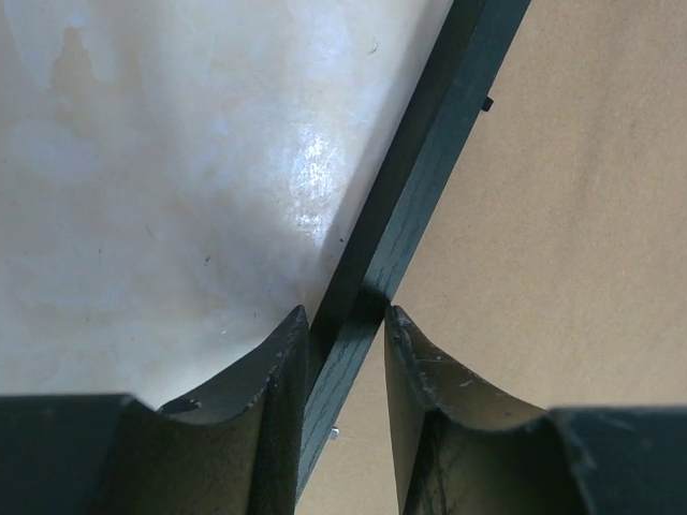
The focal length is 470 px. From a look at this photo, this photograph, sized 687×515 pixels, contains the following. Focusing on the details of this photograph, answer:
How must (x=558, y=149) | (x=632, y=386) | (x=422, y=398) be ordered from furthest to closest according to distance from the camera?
(x=632, y=386), (x=558, y=149), (x=422, y=398)

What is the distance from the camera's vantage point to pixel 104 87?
0.343 ft

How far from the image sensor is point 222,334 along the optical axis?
140 millimetres

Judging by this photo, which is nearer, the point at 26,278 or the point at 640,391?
the point at 26,278

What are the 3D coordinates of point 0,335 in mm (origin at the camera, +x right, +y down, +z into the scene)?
(-84, 19, 113)

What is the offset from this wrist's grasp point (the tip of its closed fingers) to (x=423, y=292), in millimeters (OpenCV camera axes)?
(27, -7, 14)

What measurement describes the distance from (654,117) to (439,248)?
11.4cm

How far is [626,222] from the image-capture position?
0.674 feet

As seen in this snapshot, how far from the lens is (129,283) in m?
0.123

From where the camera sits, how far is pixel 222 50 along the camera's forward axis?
11.3 centimetres

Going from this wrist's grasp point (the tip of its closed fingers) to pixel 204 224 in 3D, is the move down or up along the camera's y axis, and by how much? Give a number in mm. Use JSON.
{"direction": "up", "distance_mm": 28}

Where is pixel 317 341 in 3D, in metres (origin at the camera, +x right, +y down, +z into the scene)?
(-0.008, 0.027, 0.150)

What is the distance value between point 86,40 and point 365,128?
73 mm

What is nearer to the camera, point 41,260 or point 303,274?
point 41,260

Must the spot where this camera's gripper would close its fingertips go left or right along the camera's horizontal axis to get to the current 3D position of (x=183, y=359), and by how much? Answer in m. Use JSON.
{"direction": "left", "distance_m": 0.049}

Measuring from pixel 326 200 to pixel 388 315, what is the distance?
0.129 feet

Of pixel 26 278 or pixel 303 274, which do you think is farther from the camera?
pixel 303 274

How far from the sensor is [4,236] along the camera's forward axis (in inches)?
4.18

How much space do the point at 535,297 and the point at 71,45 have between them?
18.1 cm

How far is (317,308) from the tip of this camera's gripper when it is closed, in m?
0.010

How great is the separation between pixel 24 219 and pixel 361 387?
113mm

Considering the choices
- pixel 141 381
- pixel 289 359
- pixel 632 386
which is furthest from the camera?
pixel 632 386

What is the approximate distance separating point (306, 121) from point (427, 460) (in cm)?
9.2

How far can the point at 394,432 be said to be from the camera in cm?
12.0

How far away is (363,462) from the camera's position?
0.596 feet

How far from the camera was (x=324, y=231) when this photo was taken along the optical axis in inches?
5.65

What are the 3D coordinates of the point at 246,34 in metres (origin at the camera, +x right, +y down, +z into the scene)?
(-0.024, -0.055, 0.114)
